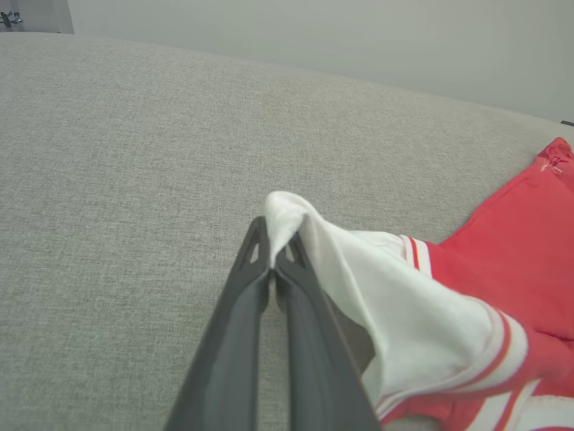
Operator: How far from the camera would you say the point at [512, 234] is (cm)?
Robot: Approximately 23.4 cm.
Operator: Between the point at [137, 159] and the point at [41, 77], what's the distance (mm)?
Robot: Approximately 151 mm.
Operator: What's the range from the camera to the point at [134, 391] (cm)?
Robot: Approximately 12.0 cm.
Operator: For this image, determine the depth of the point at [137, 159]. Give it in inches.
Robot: Approximately 7.6 in.
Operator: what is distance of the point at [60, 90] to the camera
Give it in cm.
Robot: Approximately 22.4 cm.
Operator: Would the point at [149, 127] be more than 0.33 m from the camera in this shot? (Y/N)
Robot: N.
